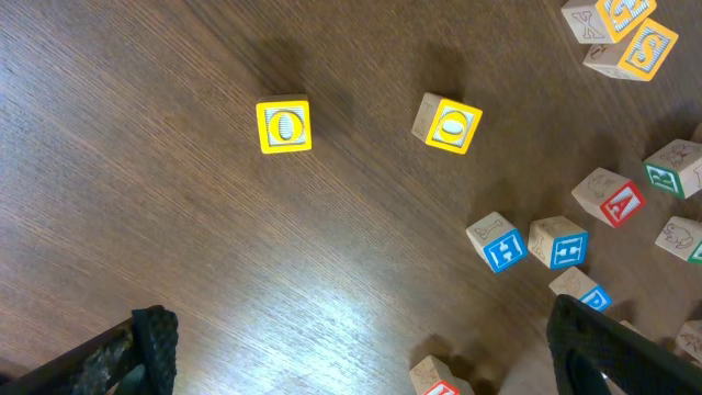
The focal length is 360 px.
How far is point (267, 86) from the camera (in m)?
0.228
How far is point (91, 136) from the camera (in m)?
0.225
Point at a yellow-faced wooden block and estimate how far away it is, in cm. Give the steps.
Location: (281, 110)
Edges: (281, 95), (286, 151)
Size in pixels = sqrt((286 - 281)^2 + (151 - 95)^2) = 56 px
Physical size: about 3.3 cm
Depth = focal length * physical size / size in pixels = 360 * 3.3 / 56 = 21.2 cm
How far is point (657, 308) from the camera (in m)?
0.375
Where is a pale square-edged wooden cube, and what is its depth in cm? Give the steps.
Location: (608, 195)
Edges: (589, 175), (628, 217)
Size in pixels = sqrt((628 - 589)^2 + (217 - 175)^2) = 57 px
Physical size: about 4.3 cm
Depth = focal length * physical size / size in pixels = 360 * 4.3 / 57 = 27.2 cm
